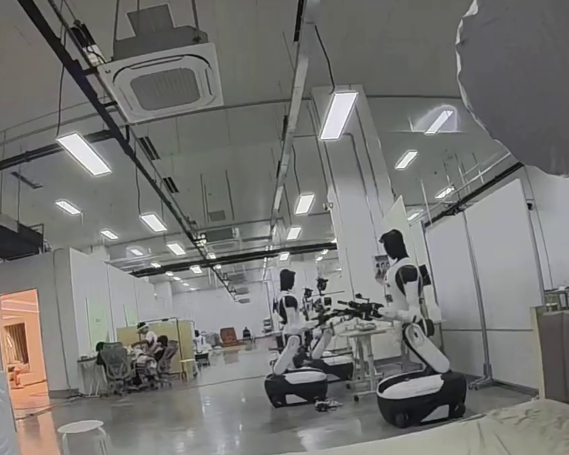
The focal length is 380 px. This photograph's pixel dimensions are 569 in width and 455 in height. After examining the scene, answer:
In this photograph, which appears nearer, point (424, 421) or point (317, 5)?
point (424, 421)

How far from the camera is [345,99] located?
4576 millimetres

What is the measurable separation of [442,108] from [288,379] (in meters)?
7.231

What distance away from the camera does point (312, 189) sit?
862.5 cm

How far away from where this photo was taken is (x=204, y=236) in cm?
929.4

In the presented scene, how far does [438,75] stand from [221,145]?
4.927 metres

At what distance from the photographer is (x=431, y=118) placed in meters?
8.496

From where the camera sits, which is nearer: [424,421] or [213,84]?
[424,421]

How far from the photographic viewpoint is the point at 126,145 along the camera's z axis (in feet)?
16.278

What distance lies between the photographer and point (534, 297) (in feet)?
8.857

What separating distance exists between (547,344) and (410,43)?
635.8 cm

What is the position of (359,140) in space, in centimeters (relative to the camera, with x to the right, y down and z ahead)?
(146.4, -173.9, 736.5)

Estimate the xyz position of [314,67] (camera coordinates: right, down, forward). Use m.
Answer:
(0.593, -2.968, 6.723)

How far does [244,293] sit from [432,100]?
247.48 inches

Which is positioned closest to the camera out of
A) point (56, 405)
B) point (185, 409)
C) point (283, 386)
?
point (283, 386)

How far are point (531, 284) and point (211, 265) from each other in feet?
23.409

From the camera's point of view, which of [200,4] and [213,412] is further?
[200,4]

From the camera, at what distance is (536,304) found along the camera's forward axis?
2663 mm

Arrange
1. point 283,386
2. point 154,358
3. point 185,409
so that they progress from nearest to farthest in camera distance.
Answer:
1. point 283,386
2. point 185,409
3. point 154,358

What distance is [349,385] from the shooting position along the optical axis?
4627mm

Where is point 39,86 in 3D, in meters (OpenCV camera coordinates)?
(-3.868, -2.559, 5.233)

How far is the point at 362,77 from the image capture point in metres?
7.206

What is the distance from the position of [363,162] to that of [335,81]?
1.701m
